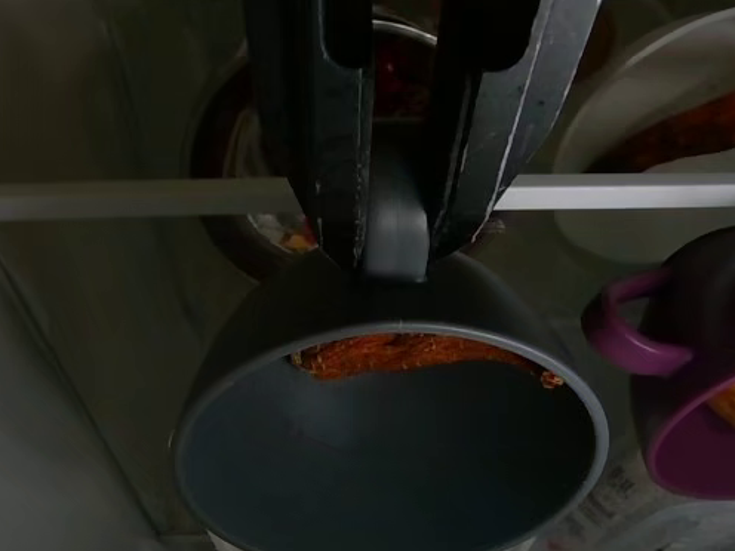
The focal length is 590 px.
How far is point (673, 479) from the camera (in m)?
0.21
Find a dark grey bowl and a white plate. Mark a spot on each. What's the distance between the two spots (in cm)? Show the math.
Dark grey bowl: pixel (427, 468), depth ≈ 18.9 cm
White plate: pixel (701, 58), depth ≈ 31.1 cm
Difference in the image plane ≈ 25.3 cm
Depth difference = 31.1 - 18.9 = 12.2 cm
Total distance = √(difference in the image plane² + depth difference²) = √(25.3² + 12.2²) = 28.1 cm
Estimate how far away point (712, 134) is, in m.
0.33
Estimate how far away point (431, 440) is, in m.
0.19
